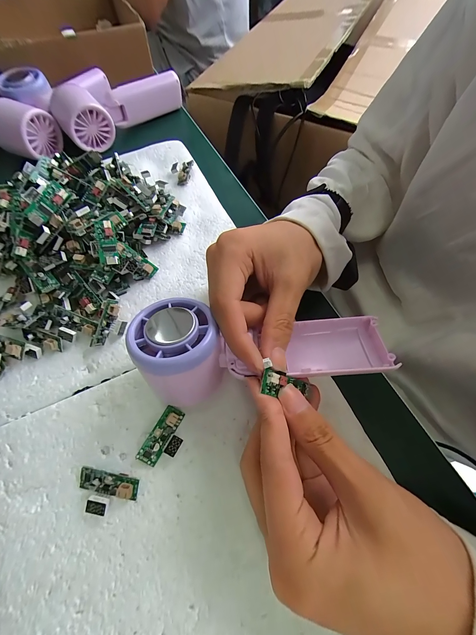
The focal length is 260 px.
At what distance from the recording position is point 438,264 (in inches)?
9.23

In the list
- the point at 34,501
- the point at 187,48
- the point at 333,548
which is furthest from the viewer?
the point at 187,48

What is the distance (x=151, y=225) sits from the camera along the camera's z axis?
0.251 meters

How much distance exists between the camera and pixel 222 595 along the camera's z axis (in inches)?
5.85

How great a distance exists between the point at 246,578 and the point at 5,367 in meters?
0.223

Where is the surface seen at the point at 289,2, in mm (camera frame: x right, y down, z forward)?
(116, -702, 579)

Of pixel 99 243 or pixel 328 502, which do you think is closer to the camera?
pixel 328 502

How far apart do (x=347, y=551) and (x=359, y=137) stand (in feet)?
1.230

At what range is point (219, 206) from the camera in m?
0.289

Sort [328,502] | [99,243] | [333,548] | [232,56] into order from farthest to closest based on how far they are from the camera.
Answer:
[232,56], [99,243], [328,502], [333,548]

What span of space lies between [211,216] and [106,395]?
7.84 inches

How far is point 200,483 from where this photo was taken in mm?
174

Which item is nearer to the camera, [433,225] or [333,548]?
[333,548]

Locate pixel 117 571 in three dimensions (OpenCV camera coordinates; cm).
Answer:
(-7.1, 14.9, 15.3)

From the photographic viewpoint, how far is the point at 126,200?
0.250m

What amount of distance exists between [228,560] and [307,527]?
76 millimetres

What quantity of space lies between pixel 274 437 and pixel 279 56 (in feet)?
2.590

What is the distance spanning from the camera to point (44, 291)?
0.700ft

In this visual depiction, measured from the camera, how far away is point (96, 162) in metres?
0.243

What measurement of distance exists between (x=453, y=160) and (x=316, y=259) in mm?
118

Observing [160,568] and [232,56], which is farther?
[232,56]

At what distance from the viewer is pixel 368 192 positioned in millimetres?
281

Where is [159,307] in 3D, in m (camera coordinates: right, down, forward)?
(-0.053, -0.007, 0.173)
